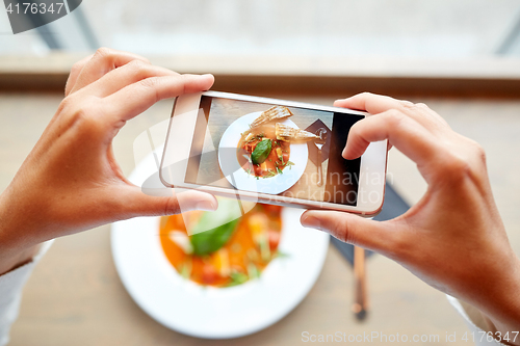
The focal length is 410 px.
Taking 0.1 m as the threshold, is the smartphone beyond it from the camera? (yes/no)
Yes
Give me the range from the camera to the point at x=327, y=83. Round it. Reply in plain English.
0.36 m.
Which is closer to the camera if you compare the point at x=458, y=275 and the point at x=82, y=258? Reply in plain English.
Pretty sure it's the point at x=458, y=275.
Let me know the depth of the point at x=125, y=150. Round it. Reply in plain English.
Its depth is about 0.36 m.
